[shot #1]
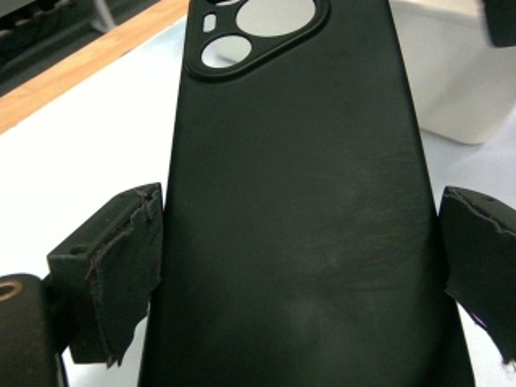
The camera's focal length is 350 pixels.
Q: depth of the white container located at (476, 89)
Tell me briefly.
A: Roughly 21.5 centimeters from the viewpoint.
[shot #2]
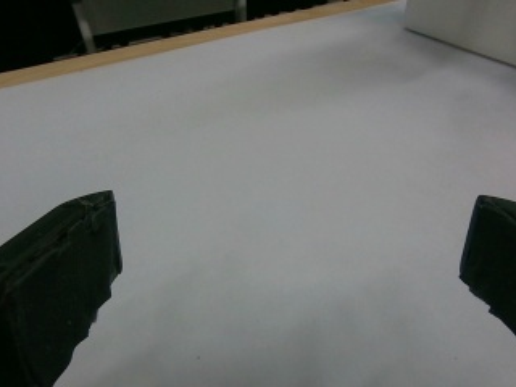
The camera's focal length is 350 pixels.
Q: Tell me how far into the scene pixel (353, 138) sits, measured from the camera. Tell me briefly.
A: About 26.9 centimeters from the camera.
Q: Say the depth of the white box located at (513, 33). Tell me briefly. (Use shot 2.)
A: Roughly 34.8 centimeters.
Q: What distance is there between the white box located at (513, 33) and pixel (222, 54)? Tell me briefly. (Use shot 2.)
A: Roughly 30.0 centimeters.
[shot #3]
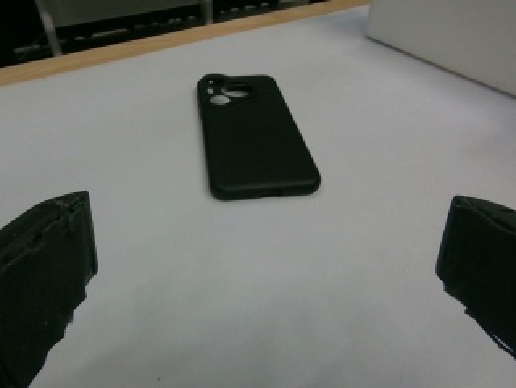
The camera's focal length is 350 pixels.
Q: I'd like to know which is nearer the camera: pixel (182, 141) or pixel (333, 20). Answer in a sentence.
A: It looks like pixel (182, 141) is nearer.
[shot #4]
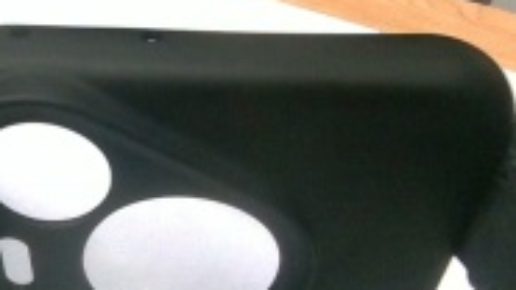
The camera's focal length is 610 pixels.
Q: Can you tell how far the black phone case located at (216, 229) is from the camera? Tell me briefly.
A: 32.1 centimeters or so.
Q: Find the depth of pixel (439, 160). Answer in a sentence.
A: It's about 8.4 centimeters away.
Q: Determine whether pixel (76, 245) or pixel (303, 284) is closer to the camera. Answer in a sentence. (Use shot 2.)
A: That would be pixel (76, 245).
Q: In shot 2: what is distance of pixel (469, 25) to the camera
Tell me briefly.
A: Close to 37.8 centimeters.
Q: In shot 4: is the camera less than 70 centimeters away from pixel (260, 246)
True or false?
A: True
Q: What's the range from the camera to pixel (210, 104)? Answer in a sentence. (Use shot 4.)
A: It's about 7.5 centimeters away.
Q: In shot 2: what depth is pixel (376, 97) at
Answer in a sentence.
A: The camera is 31.6 centimeters from pixel (376, 97).
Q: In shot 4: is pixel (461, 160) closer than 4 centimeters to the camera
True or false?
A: False
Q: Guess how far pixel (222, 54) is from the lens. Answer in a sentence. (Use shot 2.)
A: Pixel (222, 54) sits about 39.3 centimeters away.
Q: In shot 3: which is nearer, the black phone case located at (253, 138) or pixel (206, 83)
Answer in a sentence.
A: The closer one is the black phone case located at (253, 138).
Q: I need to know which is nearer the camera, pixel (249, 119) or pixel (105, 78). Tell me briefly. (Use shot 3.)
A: Pixel (249, 119).
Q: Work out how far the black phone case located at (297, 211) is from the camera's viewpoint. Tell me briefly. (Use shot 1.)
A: Estimated at 9.6 centimeters.
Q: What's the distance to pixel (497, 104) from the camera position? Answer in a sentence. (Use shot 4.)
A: I'd say 8.2 centimeters.
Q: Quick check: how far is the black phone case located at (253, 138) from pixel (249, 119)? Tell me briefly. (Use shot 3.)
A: Estimated: 2.7 centimeters.
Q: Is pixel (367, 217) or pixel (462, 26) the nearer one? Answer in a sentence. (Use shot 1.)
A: Pixel (367, 217) is in front.
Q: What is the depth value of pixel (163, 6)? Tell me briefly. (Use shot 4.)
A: 46.1 centimeters.
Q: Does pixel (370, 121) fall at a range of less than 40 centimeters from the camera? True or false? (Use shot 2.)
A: True
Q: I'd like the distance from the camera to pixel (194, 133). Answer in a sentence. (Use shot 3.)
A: It's 29.0 centimeters away.
